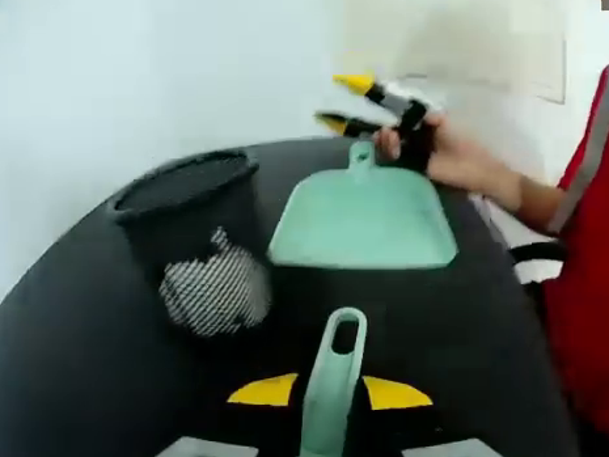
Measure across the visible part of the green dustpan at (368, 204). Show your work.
Actual size ~ 17.0 cm
Edge pixels: (287, 204), (440, 204)
Size in pixels = 440 - 287 = 153 px
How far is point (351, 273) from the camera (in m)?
0.208
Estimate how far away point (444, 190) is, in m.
0.329
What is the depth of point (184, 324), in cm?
14.8
